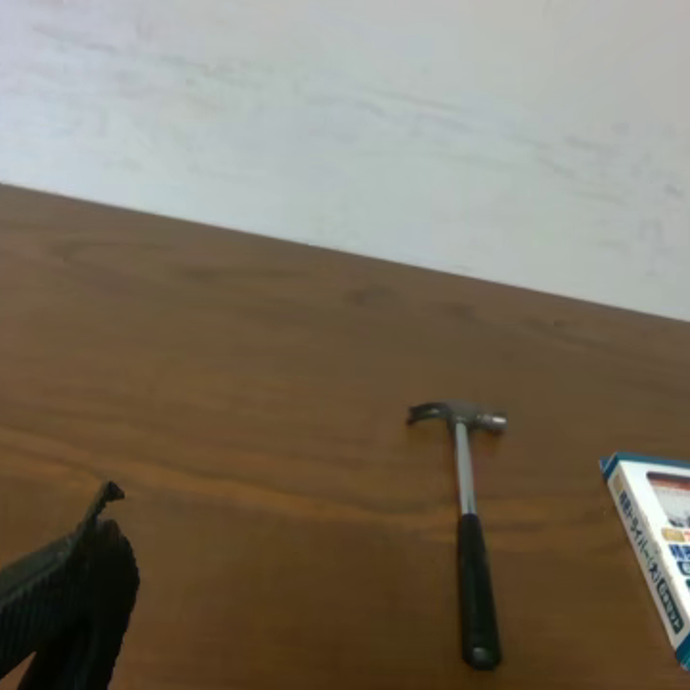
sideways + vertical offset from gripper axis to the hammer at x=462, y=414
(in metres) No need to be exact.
It's 0.02 m to the right and 0.14 m down in the gripper's frame.

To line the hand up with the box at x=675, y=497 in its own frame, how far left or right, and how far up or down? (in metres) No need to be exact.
Aligning the claw with the box at x=675, y=497 in the gripper's frame takes 0.15 m to the right and 0.17 m down.

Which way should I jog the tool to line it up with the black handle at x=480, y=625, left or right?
Hmm, right.

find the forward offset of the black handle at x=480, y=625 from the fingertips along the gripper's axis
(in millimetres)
129 mm along the approach axis.

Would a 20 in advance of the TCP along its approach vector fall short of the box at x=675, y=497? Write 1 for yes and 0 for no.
0

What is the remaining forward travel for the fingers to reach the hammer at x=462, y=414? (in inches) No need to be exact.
11 in.

